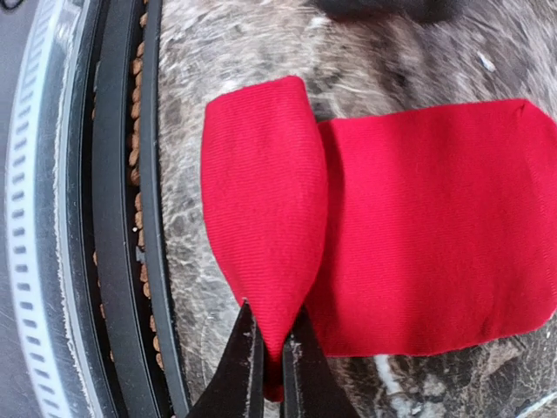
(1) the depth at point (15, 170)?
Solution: Depth: 13.8cm.
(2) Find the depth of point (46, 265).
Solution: Roughly 12.5cm.
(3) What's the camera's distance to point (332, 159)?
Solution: Estimated at 9.3cm.
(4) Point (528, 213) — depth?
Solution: 7.5cm from the camera.
